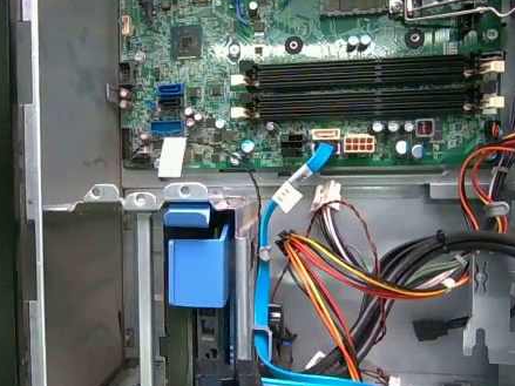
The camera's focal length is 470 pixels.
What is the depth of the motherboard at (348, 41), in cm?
30.3
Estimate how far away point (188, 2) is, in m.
0.32
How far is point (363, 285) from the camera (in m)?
0.24
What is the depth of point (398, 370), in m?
0.32
